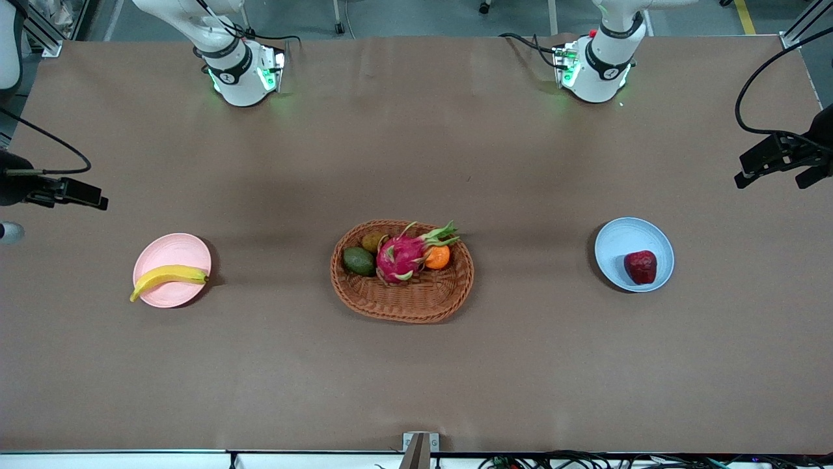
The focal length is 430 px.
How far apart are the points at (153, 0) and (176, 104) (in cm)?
40.3
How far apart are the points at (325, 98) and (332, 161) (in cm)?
22.2
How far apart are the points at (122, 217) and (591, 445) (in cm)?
131.8
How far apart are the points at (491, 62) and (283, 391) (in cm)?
110.5
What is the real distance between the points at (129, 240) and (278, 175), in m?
0.422
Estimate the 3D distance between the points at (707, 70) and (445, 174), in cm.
88.6
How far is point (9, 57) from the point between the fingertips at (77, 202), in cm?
31.1
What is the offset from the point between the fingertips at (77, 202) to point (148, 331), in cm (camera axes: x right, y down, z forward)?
-9.8, 29.3, 34.8
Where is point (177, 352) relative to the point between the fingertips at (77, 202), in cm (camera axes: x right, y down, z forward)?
-1.7, 34.0, 32.9
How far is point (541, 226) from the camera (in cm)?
114.4
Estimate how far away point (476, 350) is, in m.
1.032
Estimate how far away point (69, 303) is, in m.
1.086
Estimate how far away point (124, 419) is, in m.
0.991
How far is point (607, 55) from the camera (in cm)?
112.9
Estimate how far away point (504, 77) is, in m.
1.321
